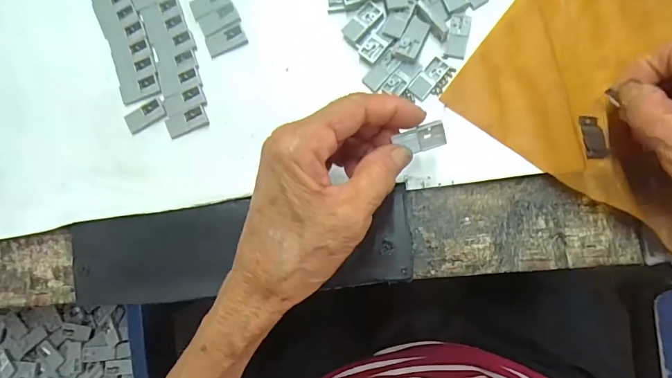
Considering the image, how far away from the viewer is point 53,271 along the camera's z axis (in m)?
0.27

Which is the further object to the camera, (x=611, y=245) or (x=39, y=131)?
(x=39, y=131)

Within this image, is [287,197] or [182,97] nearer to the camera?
[287,197]

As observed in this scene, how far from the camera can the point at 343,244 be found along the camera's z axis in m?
0.17

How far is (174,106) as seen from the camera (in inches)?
10.60

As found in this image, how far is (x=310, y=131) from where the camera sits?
172mm

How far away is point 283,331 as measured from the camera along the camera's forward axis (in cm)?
36.8

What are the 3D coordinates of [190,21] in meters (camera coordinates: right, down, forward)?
(-0.101, -0.117, 0.277)

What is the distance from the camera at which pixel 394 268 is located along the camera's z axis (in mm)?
243

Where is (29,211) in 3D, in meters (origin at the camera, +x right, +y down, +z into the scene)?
(-0.207, 0.015, 0.269)

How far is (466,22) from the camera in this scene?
0.849 feet

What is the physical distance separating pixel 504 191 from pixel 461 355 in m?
0.13

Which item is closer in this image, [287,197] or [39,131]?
[287,197]

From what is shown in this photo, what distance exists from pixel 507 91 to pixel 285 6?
158 mm

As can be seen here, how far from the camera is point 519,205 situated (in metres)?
0.25

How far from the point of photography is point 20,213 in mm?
271

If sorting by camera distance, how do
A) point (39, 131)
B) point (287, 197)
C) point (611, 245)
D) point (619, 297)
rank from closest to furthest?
1. point (287, 197)
2. point (611, 245)
3. point (39, 131)
4. point (619, 297)

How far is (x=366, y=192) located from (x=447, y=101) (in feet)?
0.36

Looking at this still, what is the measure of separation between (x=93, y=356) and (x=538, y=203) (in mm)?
420

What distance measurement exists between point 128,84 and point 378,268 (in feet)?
0.69

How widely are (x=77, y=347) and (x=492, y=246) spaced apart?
399 mm

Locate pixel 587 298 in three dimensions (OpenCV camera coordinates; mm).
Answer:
(594, 260, 943)

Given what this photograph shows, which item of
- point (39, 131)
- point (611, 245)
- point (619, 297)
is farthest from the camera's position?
point (619, 297)
